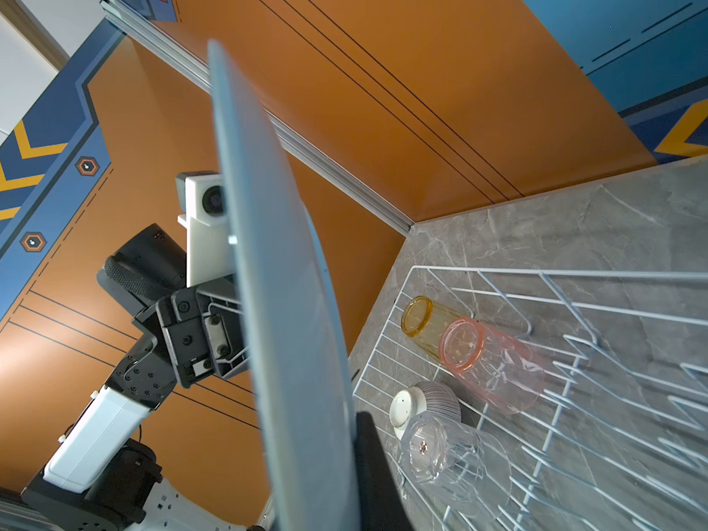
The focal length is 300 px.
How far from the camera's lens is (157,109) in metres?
0.733

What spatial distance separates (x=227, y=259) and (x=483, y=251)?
0.487m

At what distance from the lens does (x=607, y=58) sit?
32.5 cm

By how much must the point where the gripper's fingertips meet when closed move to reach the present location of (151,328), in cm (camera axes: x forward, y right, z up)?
(19.0, -19.3, -0.9)

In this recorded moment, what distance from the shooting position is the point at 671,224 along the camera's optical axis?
0.332 meters

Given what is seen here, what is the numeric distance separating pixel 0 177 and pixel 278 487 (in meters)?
0.989

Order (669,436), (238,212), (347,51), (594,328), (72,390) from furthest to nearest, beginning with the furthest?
1. (72,390)
2. (347,51)
3. (594,328)
4. (669,436)
5. (238,212)

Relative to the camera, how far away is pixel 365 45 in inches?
18.27

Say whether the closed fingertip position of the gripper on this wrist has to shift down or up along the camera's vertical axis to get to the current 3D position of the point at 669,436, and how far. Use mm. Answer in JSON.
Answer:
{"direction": "down", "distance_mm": 86}

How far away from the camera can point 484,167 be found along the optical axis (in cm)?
57.2

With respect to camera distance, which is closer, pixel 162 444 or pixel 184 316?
pixel 184 316

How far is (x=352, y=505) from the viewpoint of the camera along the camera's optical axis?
0.065 metres

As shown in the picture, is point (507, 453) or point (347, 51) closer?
point (507, 453)

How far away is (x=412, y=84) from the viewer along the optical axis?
0.485 m

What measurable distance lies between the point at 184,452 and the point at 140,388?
23.99 inches

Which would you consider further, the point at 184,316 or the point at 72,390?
the point at 72,390

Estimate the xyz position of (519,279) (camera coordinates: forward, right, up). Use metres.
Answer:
(0.471, 0.258, -0.019)

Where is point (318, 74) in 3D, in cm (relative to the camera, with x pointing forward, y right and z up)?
(57.3, -6.9, 35.2)

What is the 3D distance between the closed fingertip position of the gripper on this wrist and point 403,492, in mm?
475

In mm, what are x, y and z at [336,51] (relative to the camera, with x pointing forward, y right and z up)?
(503, -30, 346)

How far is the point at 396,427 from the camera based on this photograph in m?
0.425

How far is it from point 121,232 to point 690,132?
3.365 feet

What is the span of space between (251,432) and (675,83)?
0.996 meters

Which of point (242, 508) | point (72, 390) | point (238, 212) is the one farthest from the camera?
point (242, 508)

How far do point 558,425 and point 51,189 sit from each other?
1.029 meters

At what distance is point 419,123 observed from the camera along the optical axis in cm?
55.3

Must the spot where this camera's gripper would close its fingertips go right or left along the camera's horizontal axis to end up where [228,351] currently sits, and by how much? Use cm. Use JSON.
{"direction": "left", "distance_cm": 8.4}
